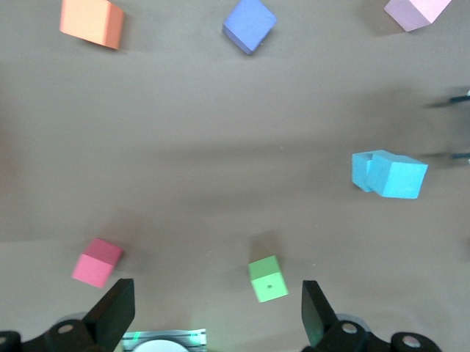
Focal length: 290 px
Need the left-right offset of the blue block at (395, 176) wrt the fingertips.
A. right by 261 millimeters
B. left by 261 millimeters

A

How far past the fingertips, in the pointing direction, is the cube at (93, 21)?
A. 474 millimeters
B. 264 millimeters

B

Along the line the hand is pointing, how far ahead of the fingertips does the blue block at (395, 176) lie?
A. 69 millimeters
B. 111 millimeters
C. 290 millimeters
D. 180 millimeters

C

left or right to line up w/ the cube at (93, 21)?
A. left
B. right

A

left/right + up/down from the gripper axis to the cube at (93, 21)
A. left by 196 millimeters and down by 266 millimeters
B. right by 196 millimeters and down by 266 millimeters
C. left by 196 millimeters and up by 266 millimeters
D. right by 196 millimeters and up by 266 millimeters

C

